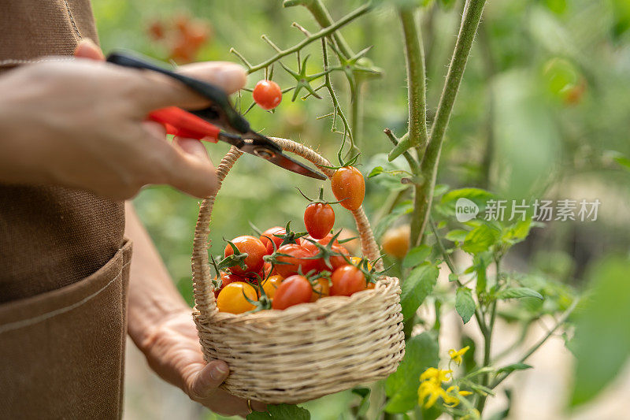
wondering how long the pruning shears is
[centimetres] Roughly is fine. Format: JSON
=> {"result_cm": 17}
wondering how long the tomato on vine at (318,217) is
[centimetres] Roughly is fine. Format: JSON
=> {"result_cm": 4}
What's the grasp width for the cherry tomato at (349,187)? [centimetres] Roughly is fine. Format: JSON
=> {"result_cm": 3}
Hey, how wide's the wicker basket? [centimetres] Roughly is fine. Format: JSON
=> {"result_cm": 16}
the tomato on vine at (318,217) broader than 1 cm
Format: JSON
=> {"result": true}
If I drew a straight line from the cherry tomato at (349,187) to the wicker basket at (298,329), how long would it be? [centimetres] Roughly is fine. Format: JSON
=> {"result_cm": 13}
